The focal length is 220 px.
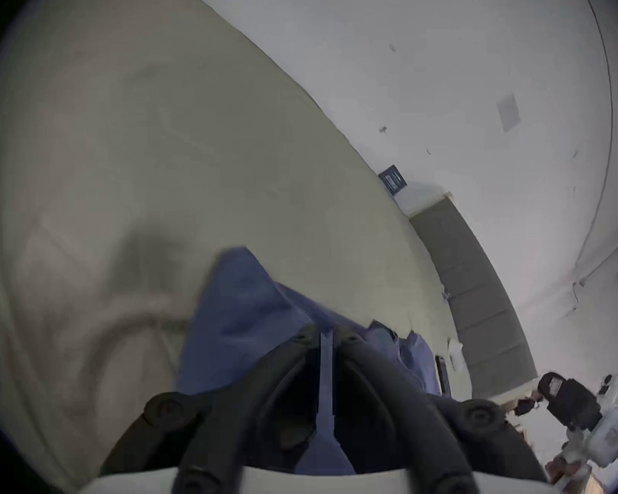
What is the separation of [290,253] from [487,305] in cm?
91.8

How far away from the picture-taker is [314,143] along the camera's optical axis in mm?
468

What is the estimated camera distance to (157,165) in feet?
0.447

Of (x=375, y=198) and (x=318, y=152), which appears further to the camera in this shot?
(x=375, y=198)

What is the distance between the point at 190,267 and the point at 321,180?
0.307 metres

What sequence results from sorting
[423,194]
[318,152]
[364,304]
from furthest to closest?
1. [423,194]
2. [318,152]
3. [364,304]

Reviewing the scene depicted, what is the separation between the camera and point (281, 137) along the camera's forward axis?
33.8cm

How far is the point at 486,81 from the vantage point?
2.079ft

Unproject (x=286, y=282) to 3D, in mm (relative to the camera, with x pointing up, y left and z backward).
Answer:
(-34, 21, -201)

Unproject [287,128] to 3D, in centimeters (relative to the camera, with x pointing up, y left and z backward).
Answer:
(23.1, 4.5, -37.9)

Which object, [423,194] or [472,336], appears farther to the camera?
[423,194]

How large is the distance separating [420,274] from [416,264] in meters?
0.038

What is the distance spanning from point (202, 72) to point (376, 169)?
108.4 cm

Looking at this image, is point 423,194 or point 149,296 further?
point 423,194

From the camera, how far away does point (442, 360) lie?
19.60 inches

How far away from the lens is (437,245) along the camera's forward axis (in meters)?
1.015

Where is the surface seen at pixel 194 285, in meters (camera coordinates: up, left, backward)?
(-0.026, 0.076, -0.130)

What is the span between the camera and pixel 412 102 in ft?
2.721

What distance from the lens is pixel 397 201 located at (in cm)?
129.8

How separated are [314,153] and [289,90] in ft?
1.132

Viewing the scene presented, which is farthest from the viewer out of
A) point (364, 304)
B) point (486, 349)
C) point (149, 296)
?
point (486, 349)

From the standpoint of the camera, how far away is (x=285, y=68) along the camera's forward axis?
0.755 metres

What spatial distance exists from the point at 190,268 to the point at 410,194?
1378mm
